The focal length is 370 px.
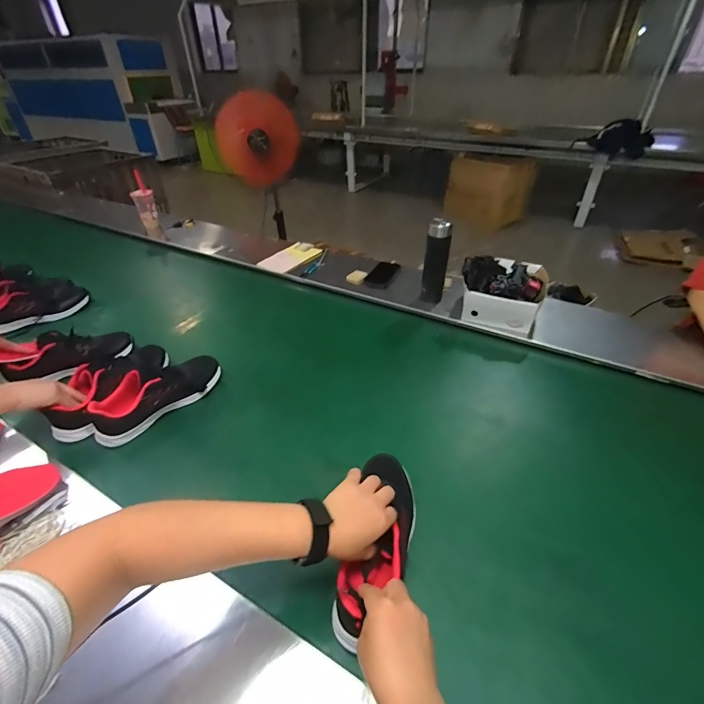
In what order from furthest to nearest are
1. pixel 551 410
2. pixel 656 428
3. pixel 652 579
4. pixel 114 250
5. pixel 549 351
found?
pixel 114 250, pixel 549 351, pixel 551 410, pixel 656 428, pixel 652 579

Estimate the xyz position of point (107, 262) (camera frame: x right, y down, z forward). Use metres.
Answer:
(-0.902, -0.330, 1.380)

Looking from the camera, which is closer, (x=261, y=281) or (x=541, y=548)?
(x=541, y=548)

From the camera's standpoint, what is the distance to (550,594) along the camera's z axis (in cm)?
53.7

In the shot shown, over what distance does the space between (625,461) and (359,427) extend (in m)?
0.481

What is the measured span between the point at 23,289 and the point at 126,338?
0.383 metres

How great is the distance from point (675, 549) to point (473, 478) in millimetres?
293

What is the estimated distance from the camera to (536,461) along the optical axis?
730 mm

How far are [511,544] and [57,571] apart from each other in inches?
23.62

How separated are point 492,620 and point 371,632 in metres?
0.251

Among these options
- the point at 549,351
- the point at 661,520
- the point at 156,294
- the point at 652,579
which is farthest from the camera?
the point at 156,294

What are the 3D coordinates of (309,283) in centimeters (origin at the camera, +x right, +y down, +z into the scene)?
(-13.2, -21.5, 117.7)

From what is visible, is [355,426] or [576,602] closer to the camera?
[576,602]

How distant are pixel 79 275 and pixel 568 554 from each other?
5.243 feet

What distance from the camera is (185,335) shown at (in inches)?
38.87

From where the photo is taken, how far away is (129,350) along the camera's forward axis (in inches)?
35.37

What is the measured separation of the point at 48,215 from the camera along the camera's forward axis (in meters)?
1.739

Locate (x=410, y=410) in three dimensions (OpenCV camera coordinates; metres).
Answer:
(0.123, 0.123, 0.795)

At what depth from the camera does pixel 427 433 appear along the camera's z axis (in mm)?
763

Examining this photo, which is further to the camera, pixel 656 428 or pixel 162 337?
pixel 162 337

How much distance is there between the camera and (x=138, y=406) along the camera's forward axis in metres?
0.708

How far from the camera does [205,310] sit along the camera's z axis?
1.064 meters

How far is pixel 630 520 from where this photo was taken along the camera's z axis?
604mm
